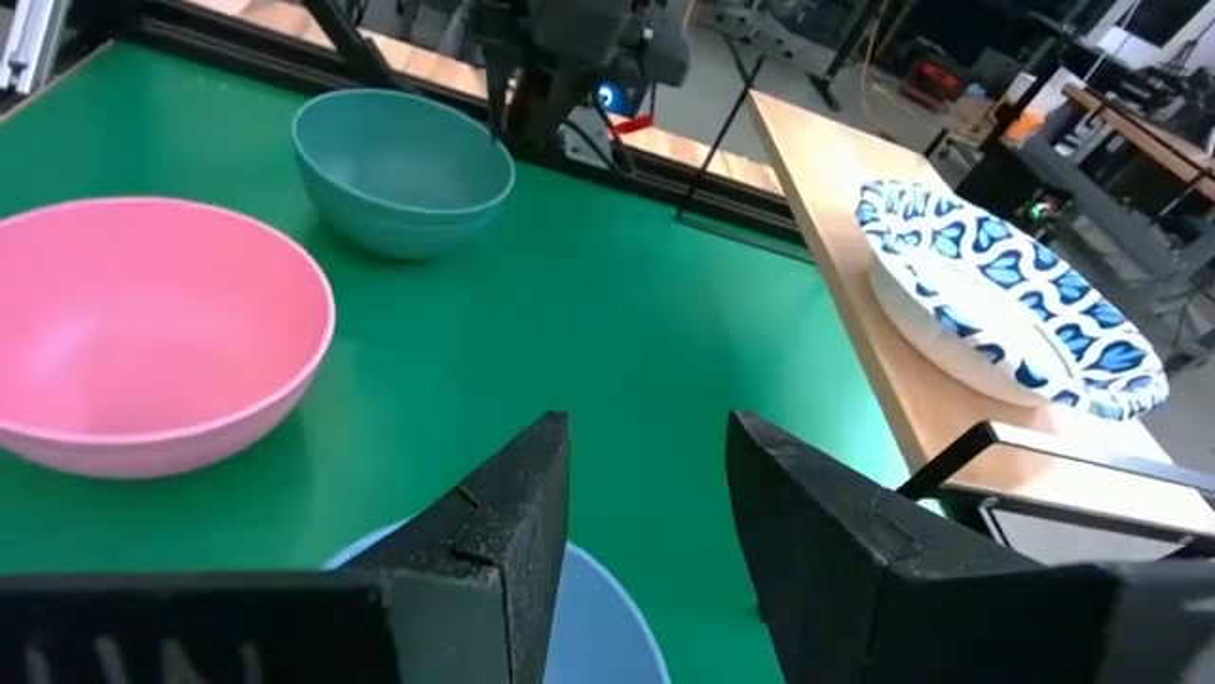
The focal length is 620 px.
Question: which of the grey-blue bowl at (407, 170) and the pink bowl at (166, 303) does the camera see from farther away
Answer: grey-blue bowl

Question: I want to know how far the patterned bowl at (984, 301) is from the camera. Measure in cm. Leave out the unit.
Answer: 38.6

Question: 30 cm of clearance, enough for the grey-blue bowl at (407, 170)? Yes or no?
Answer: yes

